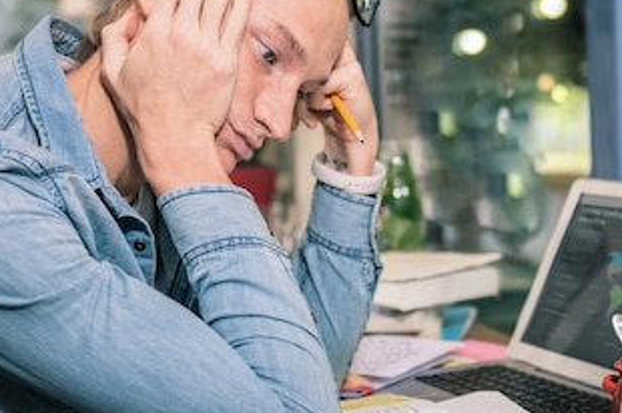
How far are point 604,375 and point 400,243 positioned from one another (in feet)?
2.94

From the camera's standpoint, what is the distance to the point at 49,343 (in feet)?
3.85

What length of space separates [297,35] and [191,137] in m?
0.17

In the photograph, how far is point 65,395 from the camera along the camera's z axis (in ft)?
3.94

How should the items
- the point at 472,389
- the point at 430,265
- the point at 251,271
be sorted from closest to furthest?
1. the point at 251,271
2. the point at 472,389
3. the point at 430,265

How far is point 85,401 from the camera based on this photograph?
119cm

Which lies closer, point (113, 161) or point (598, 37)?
point (113, 161)

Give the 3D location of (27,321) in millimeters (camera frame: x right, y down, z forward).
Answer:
(-245, 99, 1180)

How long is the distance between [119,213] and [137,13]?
9.1 inches

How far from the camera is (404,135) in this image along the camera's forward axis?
348cm

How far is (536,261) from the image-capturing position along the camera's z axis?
246cm

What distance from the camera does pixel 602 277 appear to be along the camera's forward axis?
172 centimetres

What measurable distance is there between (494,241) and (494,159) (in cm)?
24

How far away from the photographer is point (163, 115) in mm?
1342

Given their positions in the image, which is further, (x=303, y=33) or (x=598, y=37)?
(x=598, y=37)

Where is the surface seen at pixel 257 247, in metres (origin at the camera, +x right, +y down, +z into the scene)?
(-0.05, 0.04, 1.30)

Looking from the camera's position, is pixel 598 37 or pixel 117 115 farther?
pixel 598 37

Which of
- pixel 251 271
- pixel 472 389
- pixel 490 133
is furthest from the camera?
pixel 490 133

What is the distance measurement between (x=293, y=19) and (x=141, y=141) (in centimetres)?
21

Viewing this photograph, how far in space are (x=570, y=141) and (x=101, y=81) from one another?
4.08 ft

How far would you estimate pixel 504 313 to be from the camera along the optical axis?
2424 mm

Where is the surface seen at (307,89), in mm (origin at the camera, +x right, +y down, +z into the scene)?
(-3, -131, 1503)

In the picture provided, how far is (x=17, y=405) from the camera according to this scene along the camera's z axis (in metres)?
1.32
